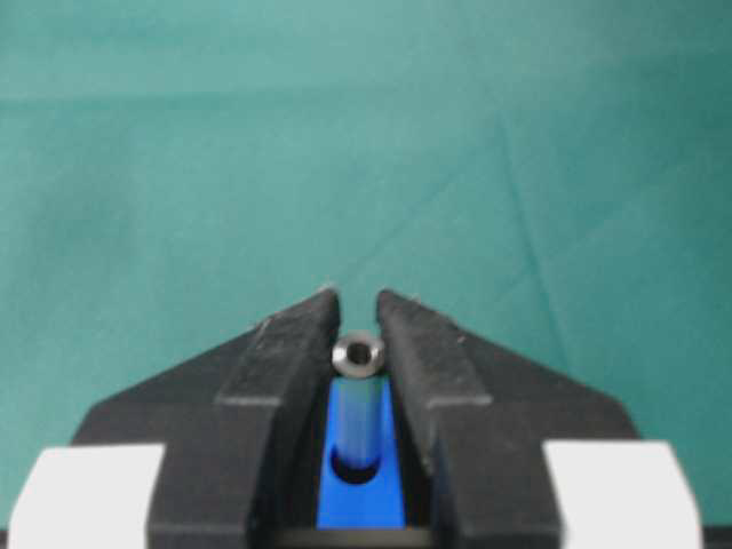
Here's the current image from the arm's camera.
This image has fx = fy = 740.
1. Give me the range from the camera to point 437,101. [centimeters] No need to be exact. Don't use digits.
Thirty-two centimetres
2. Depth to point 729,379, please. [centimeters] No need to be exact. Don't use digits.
Twenty-six centimetres
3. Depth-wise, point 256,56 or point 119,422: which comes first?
Point 119,422
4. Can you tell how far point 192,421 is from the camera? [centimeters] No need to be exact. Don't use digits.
Eight centimetres
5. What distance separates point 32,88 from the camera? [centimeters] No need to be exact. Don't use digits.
Thirty-one centimetres
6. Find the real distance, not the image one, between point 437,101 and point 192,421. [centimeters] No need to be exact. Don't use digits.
Twenty-six centimetres
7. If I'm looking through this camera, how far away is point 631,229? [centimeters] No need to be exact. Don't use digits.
Twenty-nine centimetres
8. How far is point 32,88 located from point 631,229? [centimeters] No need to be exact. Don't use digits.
Twenty-five centimetres
